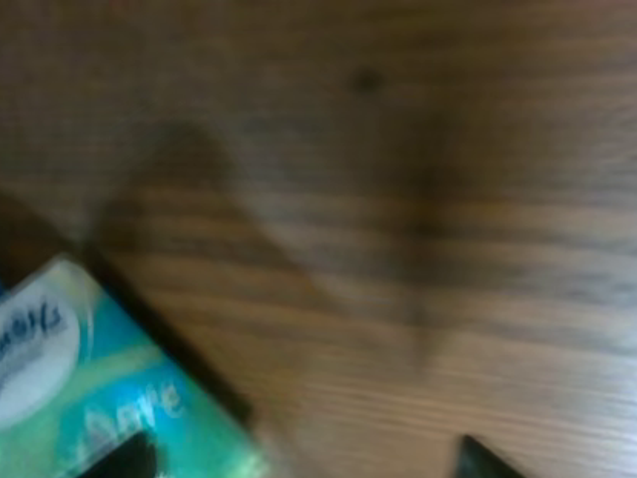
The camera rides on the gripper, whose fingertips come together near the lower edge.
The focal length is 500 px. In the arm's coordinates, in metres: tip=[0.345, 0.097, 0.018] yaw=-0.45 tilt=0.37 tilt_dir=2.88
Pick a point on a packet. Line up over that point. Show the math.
Packet: at (54, 378)
Going straight down, the gripper lands at: (342, 372)
Gap right in the picture ≈ -0.057 m
Gap up in the picture ≈ 0.003 m
Picture right, in the arm's axes = (cos(yaw), sin(yaw)) = (cos(-0.45), sin(-0.45)) = (0.900, -0.435)
Picture up, in the arm's axes = (-sin(yaw), cos(yaw)) = (0.435, 0.900)
Move = gap right × picture right + gap up × picture up = -0.057 × (0.900, -0.435) + 0.003 × (0.435, 0.900) = (-0.050, 0.027) m
New position = tip + move = (0.345, 0.097) + (-0.050, 0.027) = (0.295, 0.124) m
Distance to move = √((-0.050)² + 0.027²) = 0.057 m
Lined up to begin with (within 0.02 m)? 0.057 ≥ 0.02, so no
